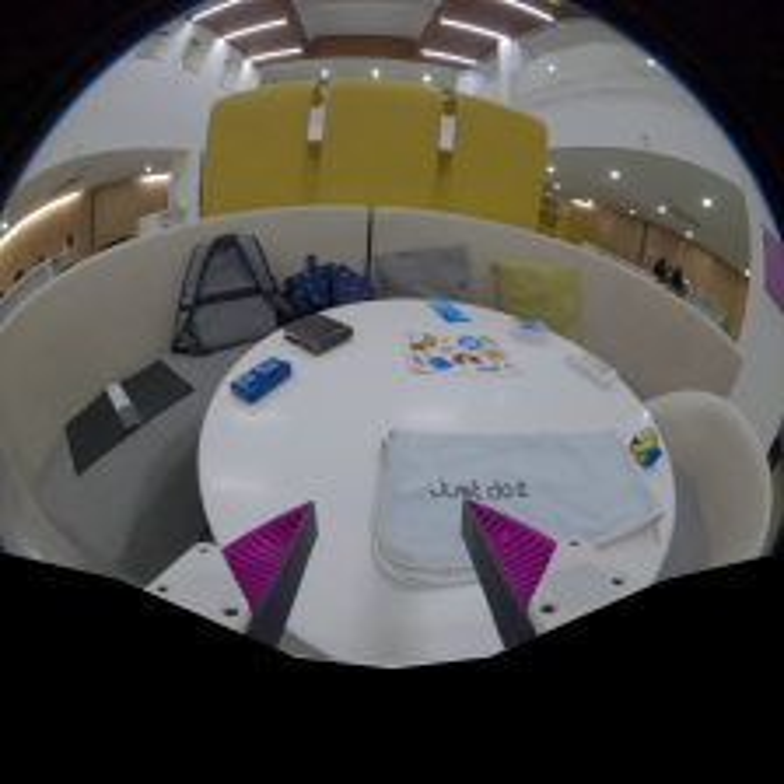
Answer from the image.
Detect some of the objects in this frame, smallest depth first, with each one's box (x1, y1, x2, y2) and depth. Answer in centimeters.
- light blue cloth bag: [374, 430, 662, 584], 32.2 cm
- blue and yellow package: [630, 427, 662, 469], 35.8 cm
- blue packet: [231, 357, 290, 402], 42.5 cm
- white box: [567, 354, 616, 388], 55.0 cm
- black folder: [284, 315, 354, 354], 55.3 cm
- colorful sticker sheet: [406, 332, 522, 374], 57.9 cm
- blue packet: [514, 318, 550, 336], 65.7 cm
- blue packet: [427, 301, 472, 322], 75.9 cm
- gray backpack: [172, 234, 294, 357], 98.2 cm
- yellow green cushion: [494, 259, 578, 343], 117.1 cm
- gray cushion: [374, 245, 469, 301], 121.0 cm

